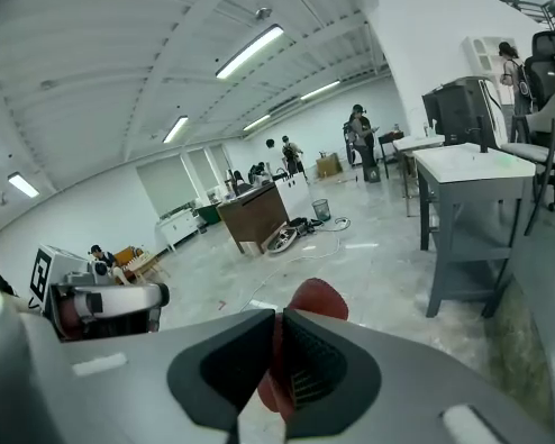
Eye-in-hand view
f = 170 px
Which sits closer to the camera, the point at x=174, y=222 or the point at x=247, y=198, in this frame? Use a full sentence.
=> Between the point at x=174, y=222 and the point at x=247, y=198, the one more in the foreground is the point at x=247, y=198.
I want to know how far the point at x=261, y=68 is from the camera. Use a full sentence.
=> The distance between the lens and the point at x=261, y=68 is 9 ft.
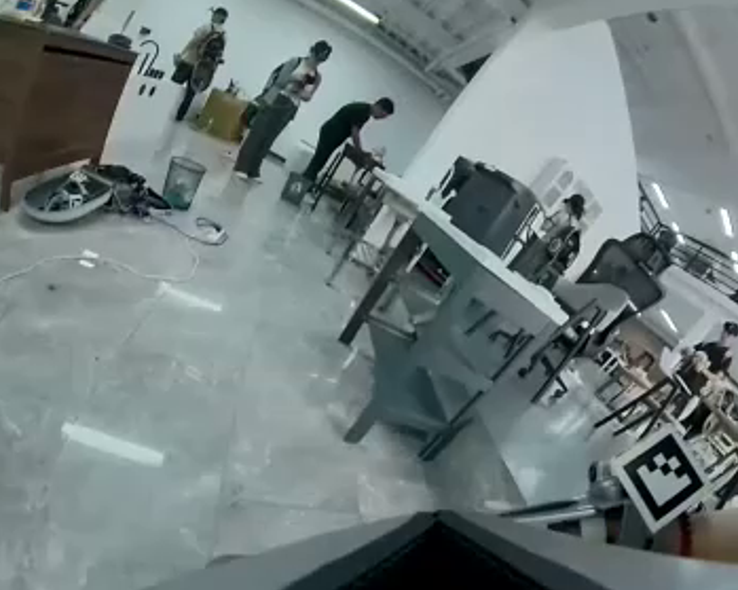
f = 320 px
Which sits closer to the camera, the point at x=256, y=250 or the point at x=493, y=227, in this frame? Use a full sentence.
=> Between the point at x=256, y=250 and the point at x=493, y=227, the one more in the foreground is the point at x=256, y=250.
I want to know how far the point at x=400, y=415 is from the camera. Use a full sentence.
=> The distance between the lens and the point at x=400, y=415 is 3 ft.
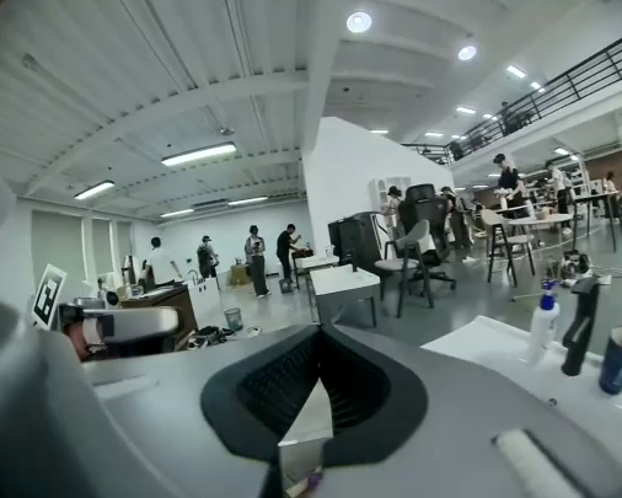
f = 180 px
Which sits closer to the camera, the point at x=189, y=137 or the point at x=487, y=268, in this frame? Use a full sentence.
=> Between the point at x=189, y=137 and the point at x=487, y=268, the one more in the foreground is the point at x=487, y=268.
I want to know how far the point at x=167, y=245 is from the camera. Use a full sentence.
=> The distance between the lens and the point at x=167, y=245 is 16 ft.
